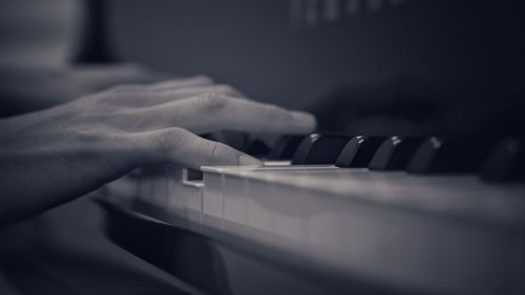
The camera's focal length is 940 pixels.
the spot at pixel x=23, y=176 distance from the black piano key @ x=449, y=155 (cm): 23.2
direct distance the spot at pixel x=524, y=57–the white piano key @ x=212, y=201 (cm): 14.6
the spot at pixel x=486, y=90 to the spot at pixel x=423, y=62 straight line (cm): 4.7
d_depth(the spot at pixel x=23, y=176, the spot at pixel x=524, y=57) (cm): 10.6
the black piano key @ x=449, y=155 distance from lens (cm): 38.2
camera depth of the white piano key @ x=212, y=201 (cm): 41.6
distance camera to the spot at pixel x=423, y=62 (cm): 44.5
